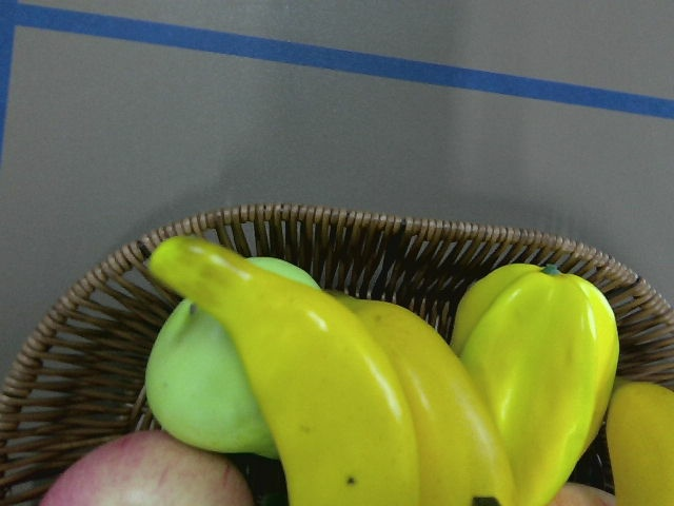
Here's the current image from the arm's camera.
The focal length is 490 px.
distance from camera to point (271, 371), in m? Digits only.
0.134
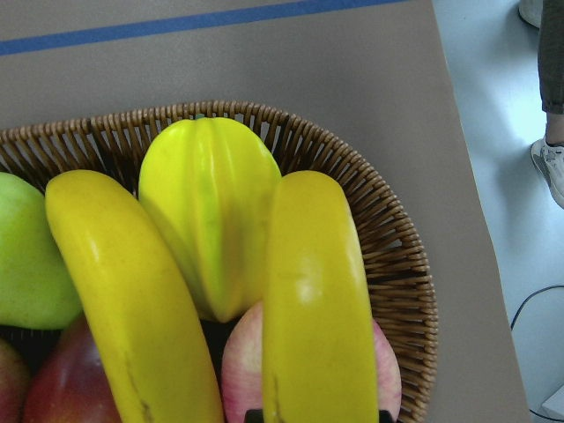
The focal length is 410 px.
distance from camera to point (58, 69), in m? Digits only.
0.265
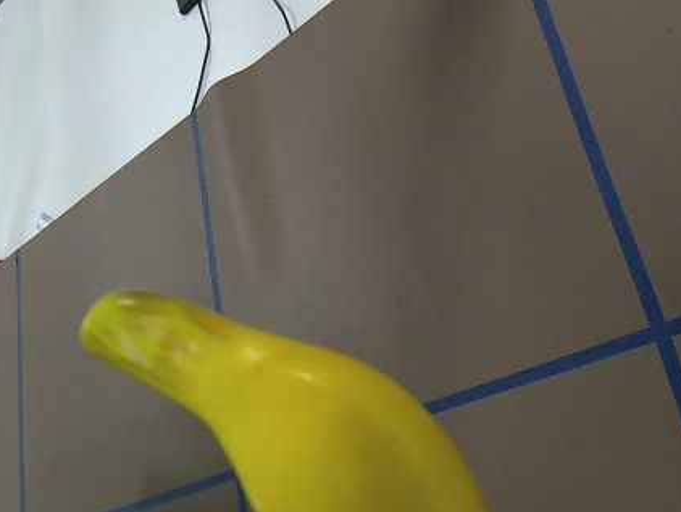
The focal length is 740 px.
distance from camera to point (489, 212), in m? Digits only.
0.560
